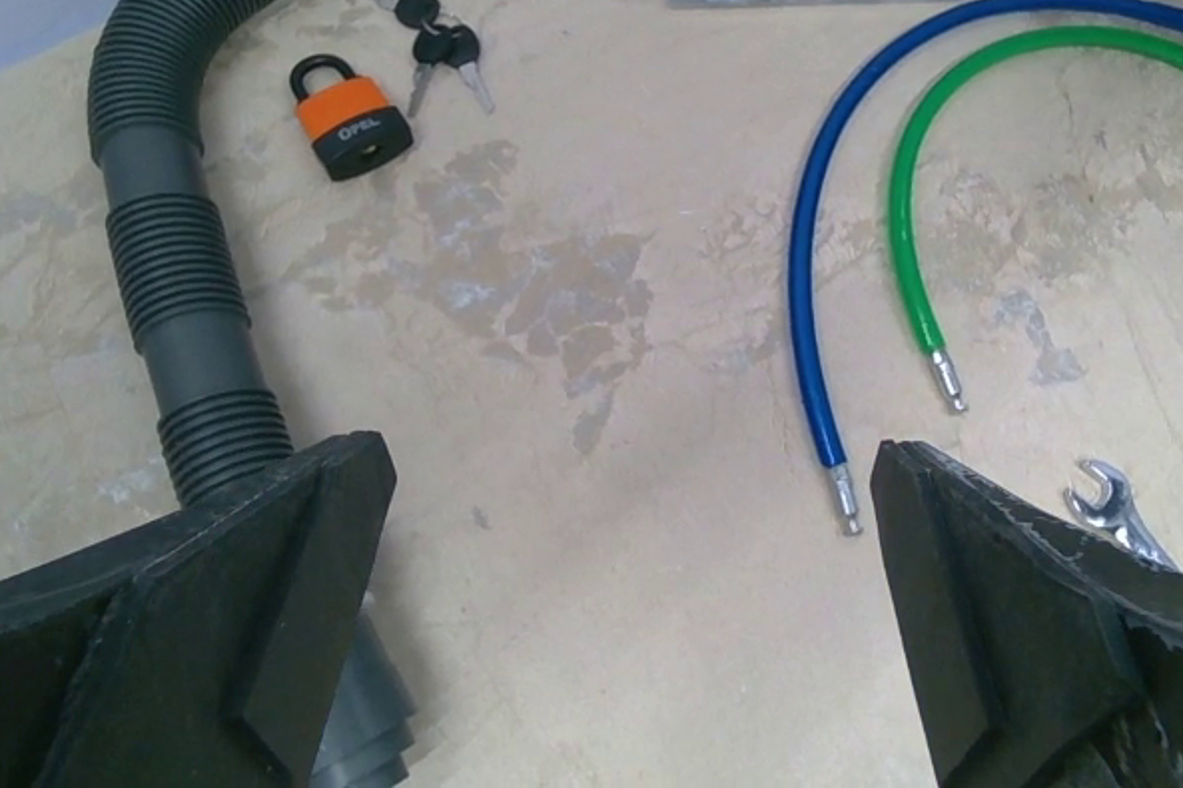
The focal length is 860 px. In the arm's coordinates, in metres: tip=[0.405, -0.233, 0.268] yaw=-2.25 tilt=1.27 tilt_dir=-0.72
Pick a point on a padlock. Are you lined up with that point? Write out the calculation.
Padlock: at (358, 128)
Where the gripper would land if it went straight down: (586, 608)
Gap right in the picture ≈ -0.121 m
Gap up in the picture ≈ 0.217 m
Picture right, in the arm's axes = (cos(yaw), sin(yaw)) = (cos(-2.25), sin(-2.25)) = (-0.628, -0.778)
Picture up, in the arm's axes = (-sin(yaw), cos(yaw)) = (0.778, -0.628)
Move = gap right · picture right + gap up · picture up = -0.121 · (-0.628, -0.778) + 0.217 · (0.778, -0.628) = (0.245, -0.042) m
Target = tip + move = (0.405, -0.233) + (0.245, -0.042) = (0.650, -0.275) m
Distance to move = √(0.245² + (-0.042)²) = 0.249 m
Lined up (within 0.02 m)? 0.249 ≥ 0.02, so no
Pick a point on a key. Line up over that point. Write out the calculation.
Key: at (463, 58)
Where the gripper would land if it went straight down: (586, 608)
Gap right in the picture ≈ -0.079 m
Gap up in the picture ≈ 0.281 m
Picture right, in the arm's axes = (cos(yaw), sin(yaw)) = (cos(-2.25), sin(-2.25)) = (-0.628, -0.778)
Picture up, in the arm's axes = (-sin(yaw), cos(yaw)) = (0.778, -0.628)
Move = gap right · picture right + gap up · picture up = -0.079 · (-0.628, -0.778) + 0.281 · (0.778, -0.628) = (0.268, -0.115) m
Target = tip + move = (0.405, -0.233) + (0.268, -0.115) = (0.673, -0.348) m
Distance to move = √(0.268² + (-0.115)²) = 0.292 m
Already lined up (within 0.02 m)? 0.292 ≥ 0.02, so no
